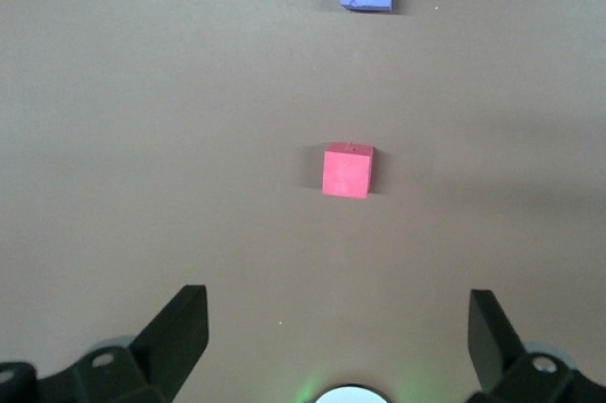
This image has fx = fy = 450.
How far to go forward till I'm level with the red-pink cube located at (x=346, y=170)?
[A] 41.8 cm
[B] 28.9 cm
A
